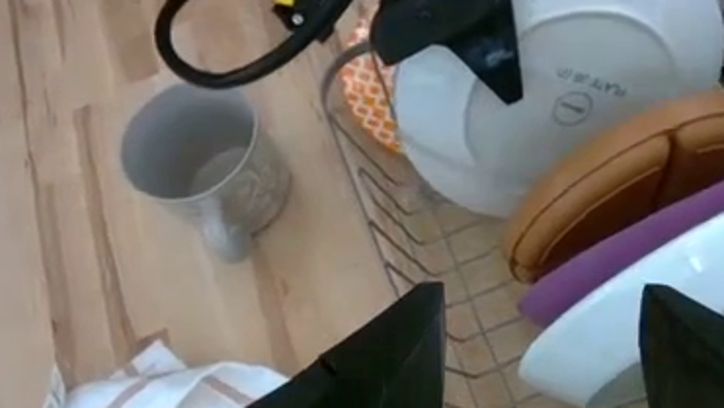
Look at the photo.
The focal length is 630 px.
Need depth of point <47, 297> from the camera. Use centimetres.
about 56.5 cm
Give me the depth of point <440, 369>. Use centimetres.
about 10.0 cm
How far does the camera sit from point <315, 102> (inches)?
about 23.2 in
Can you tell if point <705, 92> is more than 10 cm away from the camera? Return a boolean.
true
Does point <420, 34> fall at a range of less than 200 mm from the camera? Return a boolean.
false
